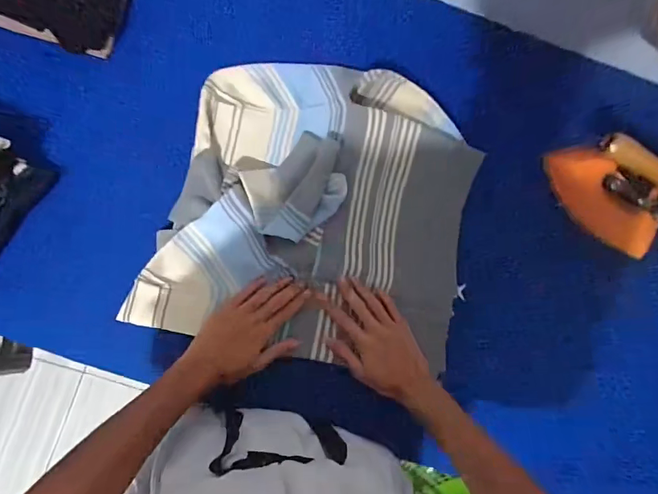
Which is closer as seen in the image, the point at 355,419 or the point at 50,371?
the point at 355,419

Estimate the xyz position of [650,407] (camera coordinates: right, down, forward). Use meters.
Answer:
(0.526, 0.263, 0.699)

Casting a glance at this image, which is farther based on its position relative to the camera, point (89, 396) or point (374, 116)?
point (89, 396)

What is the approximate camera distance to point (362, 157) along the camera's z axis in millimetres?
579

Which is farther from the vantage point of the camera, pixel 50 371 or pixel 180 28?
pixel 50 371

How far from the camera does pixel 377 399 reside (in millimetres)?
510

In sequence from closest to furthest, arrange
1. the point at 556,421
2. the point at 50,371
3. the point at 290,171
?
the point at 290,171
the point at 556,421
the point at 50,371

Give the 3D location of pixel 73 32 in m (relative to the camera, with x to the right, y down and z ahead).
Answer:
(-0.347, -0.290, 0.548)

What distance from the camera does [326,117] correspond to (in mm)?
581

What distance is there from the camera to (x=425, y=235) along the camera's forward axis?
24.19 inches

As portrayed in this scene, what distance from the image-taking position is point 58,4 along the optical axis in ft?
1.779

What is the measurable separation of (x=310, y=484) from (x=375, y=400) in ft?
0.686

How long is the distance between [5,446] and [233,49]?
129.0 centimetres

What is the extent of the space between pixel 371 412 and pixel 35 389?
3.849ft

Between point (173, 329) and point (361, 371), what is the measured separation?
24.4cm

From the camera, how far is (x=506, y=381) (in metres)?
0.914

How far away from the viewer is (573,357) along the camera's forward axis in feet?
2.641

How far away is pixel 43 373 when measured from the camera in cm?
119.8

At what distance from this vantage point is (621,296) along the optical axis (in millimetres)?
714

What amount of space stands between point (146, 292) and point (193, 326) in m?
0.071

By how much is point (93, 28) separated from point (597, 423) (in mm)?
1046

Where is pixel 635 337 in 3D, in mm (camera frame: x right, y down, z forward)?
(506, 150, 704)

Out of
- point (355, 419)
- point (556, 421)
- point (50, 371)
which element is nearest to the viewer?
point (355, 419)
